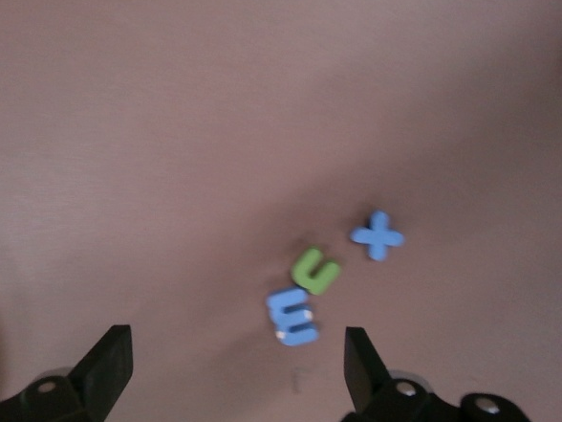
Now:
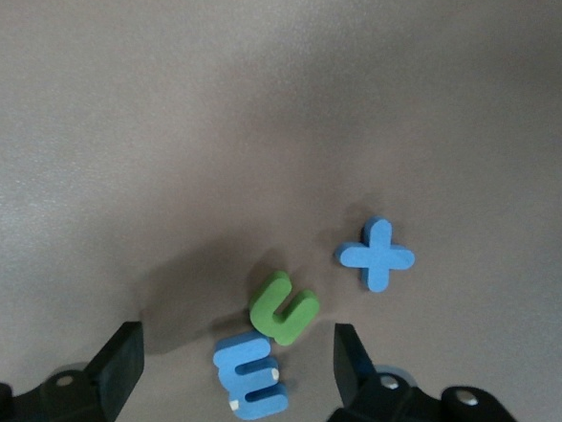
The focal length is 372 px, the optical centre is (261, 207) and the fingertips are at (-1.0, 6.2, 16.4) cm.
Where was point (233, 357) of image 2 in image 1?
[279, 301]
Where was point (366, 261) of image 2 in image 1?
[370, 239]
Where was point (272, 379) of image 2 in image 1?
[308, 318]
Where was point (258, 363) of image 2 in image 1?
[297, 306]
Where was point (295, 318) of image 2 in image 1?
[323, 276]
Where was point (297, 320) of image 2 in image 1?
[325, 277]
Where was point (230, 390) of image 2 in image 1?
[278, 324]
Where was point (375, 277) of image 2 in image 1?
[376, 250]
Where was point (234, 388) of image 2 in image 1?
[280, 323]
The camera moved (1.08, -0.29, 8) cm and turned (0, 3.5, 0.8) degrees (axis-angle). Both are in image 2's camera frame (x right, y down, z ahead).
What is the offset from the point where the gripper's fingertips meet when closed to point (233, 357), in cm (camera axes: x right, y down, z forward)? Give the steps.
In image 1: (279, 301)
Lens distortion: small
Without the rotation = (279, 301) rotated by (0, -3.5, -0.8) degrees = (258, 301)
Shift in y = 301 - 357 = -56 px
Pixels from centre = 301 - 207 = 94 px
Depth = (focal length · move down - pixels from centre · move ahead) / shift = (372 · (-0.29) - 94 · 8) / (-56) = (-107.88 - 752) / (-56) = -859.88 / (-56) = 15.4 cm
Right of the camera = (x - centre x) · depth / focal length = (233 - 261) · 15.4 / 372 = -1.2 cm
Down from the camera = (y - centre y) · depth / focal length = (357 - 207) · 15.4 / 372 = 6.2 cm
From the fingertips = (right, down, depth) - fingertips = (-1.2, 6.2, 15.4) - (-1.0, 6.2, 16.4) = (-0.2, 0.0, -1.0) cm
Between the fingers? yes
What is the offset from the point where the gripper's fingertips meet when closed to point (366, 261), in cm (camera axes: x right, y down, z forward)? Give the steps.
In image 1: (370, 239)
Lens distortion: small
Without the rotation = (370, 239) rotated by (0, -3.5, -0.8) degrees = (346, 237)
Shift in y = 237 - 261 = -24 px
Pixels from centre = 237 - 207 = 30 px
Depth = (focal length · move down - pixels from centre · move ahead) / shift = (372 · (-0.29) - 30 · 8) / (-24) = (-107.88 - 240) / (-24) = -347.88 / (-24) = 14.5 cm
Right of the camera = (x - centre x) · depth / focal length = (366 - 261) · 14.5 / 372 = 4.1 cm
Down from the camera = (y - centre y) · depth / focal length = (261 - 207) · 14.5 / 372 = 2.1 cm
From the fingertips = (right, down, depth) - fingertips = (4.1, 2.1, 14.5) - (-1.0, 6.2, 16.4) = (5.1, -4.1, -1.9) cm
Between the fingers? no
